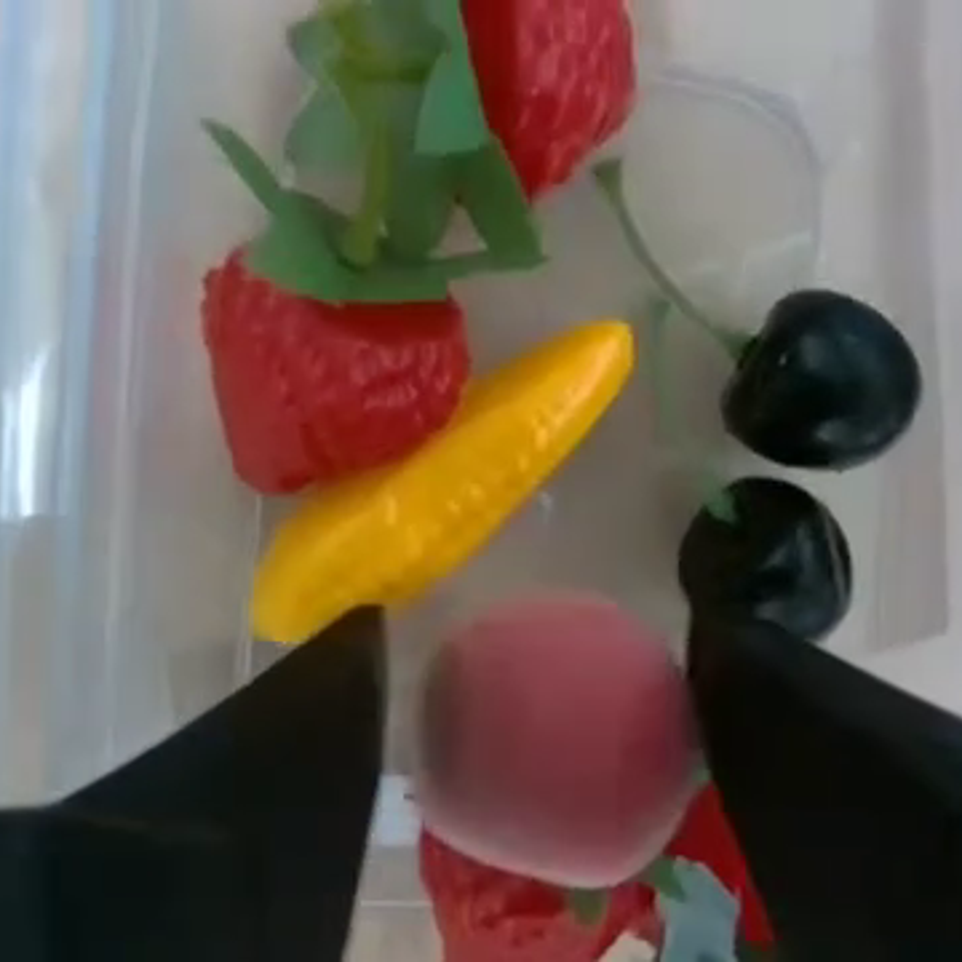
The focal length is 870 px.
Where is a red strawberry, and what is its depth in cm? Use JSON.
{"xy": [343, 375], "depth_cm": 9.4}
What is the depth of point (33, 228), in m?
0.111
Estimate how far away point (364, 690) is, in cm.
8.8
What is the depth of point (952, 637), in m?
0.150
